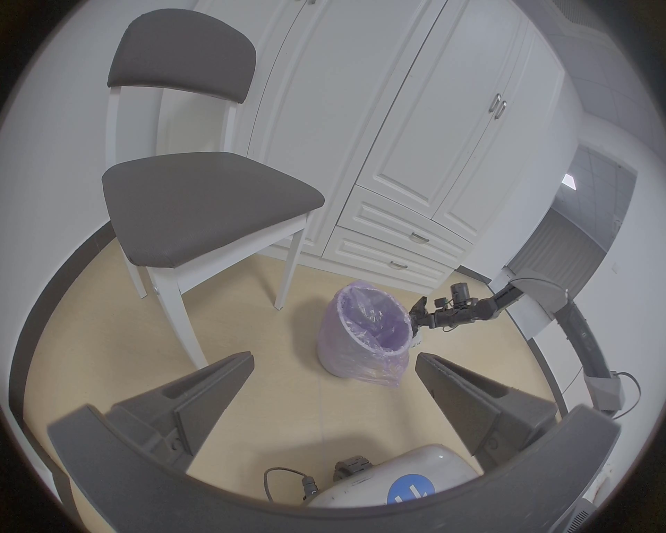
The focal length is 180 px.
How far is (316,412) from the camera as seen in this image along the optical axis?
1.371ft

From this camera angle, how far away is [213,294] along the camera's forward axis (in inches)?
22.28

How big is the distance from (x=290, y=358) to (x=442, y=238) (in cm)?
86.2

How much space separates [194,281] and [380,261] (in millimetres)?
815

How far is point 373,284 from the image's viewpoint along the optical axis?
99.0 centimetres

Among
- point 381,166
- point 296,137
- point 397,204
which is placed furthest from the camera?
point 397,204

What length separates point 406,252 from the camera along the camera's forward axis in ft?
2.83

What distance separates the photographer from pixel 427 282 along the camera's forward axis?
103.0 cm

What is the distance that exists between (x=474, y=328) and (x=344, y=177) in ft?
4.34

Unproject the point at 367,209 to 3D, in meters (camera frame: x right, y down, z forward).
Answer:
(0.140, -0.233, 0.699)

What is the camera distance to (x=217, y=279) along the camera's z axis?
61.9 centimetres

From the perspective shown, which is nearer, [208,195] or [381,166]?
[208,195]

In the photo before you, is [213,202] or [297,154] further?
[297,154]

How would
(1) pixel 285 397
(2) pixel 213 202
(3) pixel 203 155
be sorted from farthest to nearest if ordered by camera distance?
1. (1) pixel 285 397
2. (3) pixel 203 155
3. (2) pixel 213 202

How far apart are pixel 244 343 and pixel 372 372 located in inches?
14.96

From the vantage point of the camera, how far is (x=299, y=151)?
0.54 metres

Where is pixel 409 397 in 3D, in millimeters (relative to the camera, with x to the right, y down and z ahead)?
(281, 475, 537)

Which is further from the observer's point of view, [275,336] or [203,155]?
[275,336]

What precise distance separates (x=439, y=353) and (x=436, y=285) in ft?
1.48

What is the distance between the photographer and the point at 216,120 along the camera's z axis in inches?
16.66

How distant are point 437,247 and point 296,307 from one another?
755 millimetres

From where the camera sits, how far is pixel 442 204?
0.70 meters

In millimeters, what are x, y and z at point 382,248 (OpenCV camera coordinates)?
(239, -89, 836)
